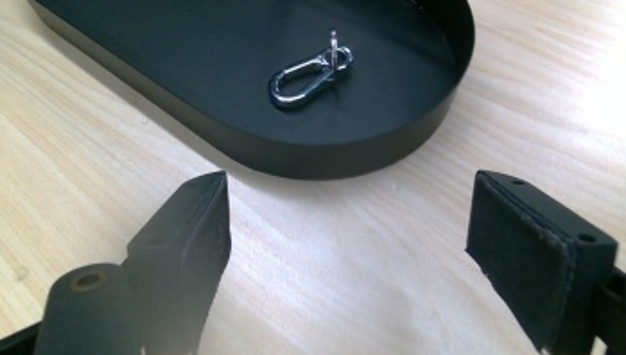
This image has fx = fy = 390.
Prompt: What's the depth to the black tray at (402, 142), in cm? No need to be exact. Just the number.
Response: 17

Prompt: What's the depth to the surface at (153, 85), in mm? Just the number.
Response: 179

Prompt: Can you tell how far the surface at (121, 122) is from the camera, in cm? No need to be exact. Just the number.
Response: 20

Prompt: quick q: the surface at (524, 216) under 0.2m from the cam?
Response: yes

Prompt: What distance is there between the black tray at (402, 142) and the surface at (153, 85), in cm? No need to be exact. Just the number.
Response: 12

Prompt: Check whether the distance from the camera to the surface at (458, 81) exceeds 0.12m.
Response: yes

